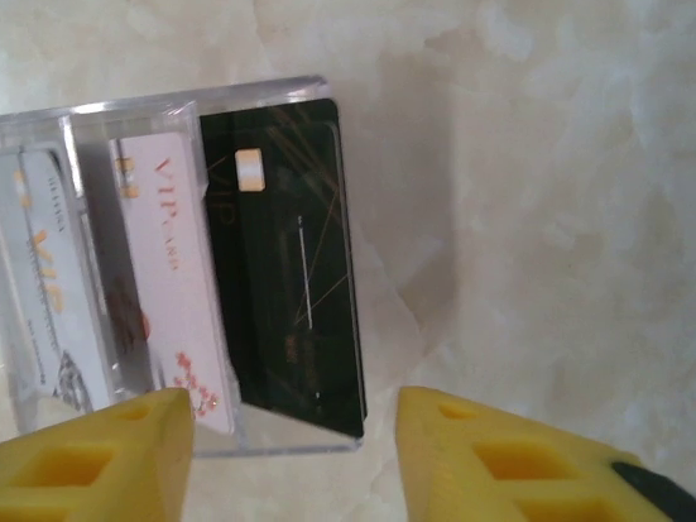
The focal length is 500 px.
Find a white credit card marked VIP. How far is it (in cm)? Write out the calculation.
Pixel: (161, 200)
Endpoints: (148, 135), (204, 425)
Size in the image = √((204 - 148)² + (425 - 135)²) = 295 px
Actual size ≈ 8.5 cm
Depth = focal length · actual size / size in the image = 500 · 8.5 / 295 = 14.4 cm
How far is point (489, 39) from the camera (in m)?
0.183
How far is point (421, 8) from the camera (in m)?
0.178
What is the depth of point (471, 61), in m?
0.184
